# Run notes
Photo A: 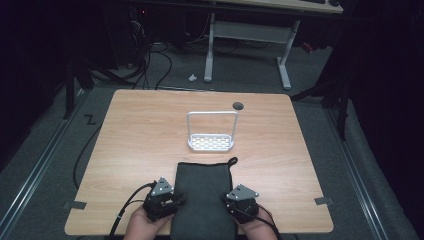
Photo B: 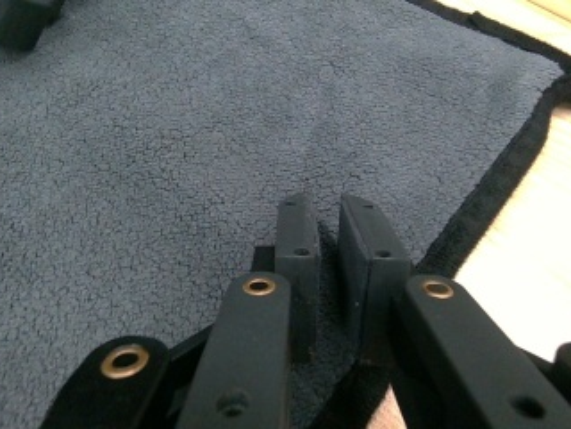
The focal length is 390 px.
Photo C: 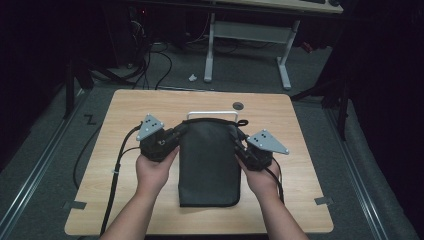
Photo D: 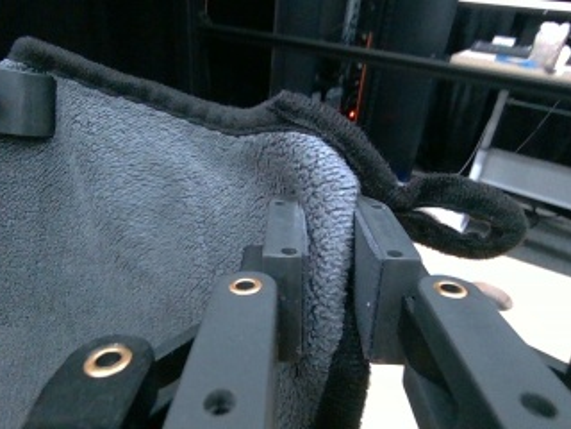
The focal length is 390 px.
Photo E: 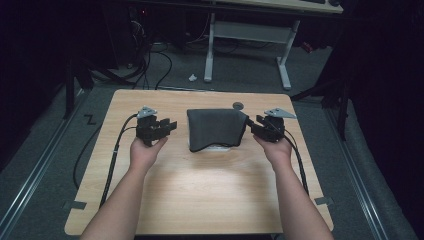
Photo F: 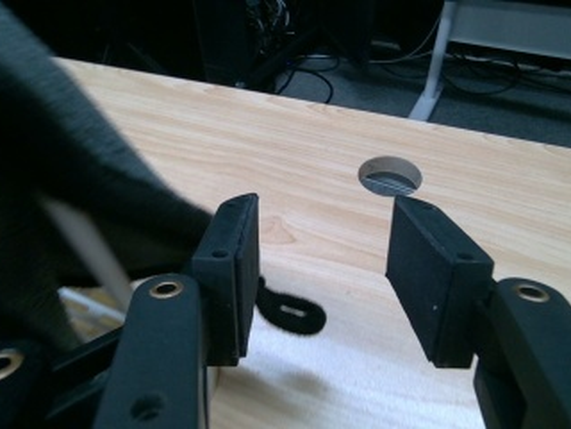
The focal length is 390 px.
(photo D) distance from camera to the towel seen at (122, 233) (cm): 14.2
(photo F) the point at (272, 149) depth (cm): 34.1
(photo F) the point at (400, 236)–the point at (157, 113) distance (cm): 35.8
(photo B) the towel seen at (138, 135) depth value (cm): 11.6
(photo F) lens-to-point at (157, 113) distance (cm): 39.7
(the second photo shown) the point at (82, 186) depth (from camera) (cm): 10.6
